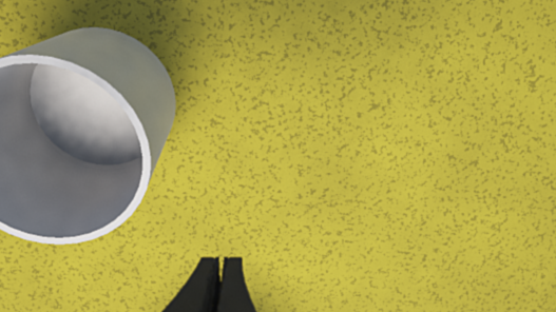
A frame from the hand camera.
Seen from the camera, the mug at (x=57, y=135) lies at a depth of 26 cm.
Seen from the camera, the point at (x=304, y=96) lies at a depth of 26 cm.
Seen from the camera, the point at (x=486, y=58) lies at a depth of 27 cm.
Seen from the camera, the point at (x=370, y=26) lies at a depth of 25 cm.
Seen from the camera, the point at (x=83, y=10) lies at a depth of 24 cm.
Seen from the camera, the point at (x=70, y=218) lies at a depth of 21 cm.
